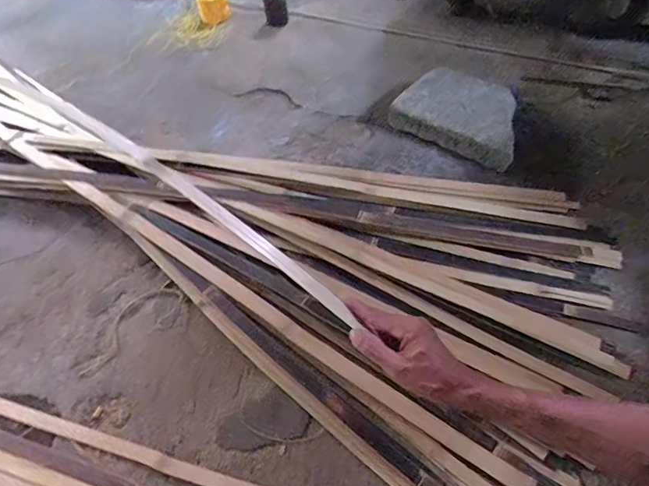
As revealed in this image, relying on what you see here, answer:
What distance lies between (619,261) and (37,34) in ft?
5.90

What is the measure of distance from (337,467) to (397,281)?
314 mm

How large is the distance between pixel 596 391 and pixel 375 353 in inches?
16.58

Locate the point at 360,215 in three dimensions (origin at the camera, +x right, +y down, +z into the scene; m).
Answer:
(0.068, -0.051, 0.869)

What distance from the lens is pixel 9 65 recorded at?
141.8cm

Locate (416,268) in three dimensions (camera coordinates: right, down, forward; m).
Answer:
(0.162, 0.045, 0.801)

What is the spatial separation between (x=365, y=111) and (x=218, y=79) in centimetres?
50.4

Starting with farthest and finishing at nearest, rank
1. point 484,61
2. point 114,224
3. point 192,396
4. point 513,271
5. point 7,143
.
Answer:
point 484,61
point 7,143
point 114,224
point 513,271
point 192,396

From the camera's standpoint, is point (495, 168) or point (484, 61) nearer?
point (495, 168)

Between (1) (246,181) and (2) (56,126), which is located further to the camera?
(2) (56,126)

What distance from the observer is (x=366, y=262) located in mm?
801

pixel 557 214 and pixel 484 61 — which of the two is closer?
pixel 557 214

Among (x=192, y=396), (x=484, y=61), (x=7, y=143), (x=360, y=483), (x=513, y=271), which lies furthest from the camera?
(x=484, y=61)

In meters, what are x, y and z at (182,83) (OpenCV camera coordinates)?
(-0.396, -0.441, 1.290)

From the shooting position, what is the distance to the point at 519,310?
2.463ft

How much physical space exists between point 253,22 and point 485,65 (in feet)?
2.42

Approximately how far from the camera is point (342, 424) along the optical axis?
64.7cm

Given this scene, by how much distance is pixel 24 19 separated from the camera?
1635mm

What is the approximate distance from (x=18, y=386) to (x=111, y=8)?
4.565 feet

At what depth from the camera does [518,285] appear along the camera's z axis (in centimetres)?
78.8

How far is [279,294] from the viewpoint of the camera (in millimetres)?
794

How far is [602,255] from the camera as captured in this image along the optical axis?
2.631ft

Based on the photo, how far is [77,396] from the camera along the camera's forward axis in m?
0.72
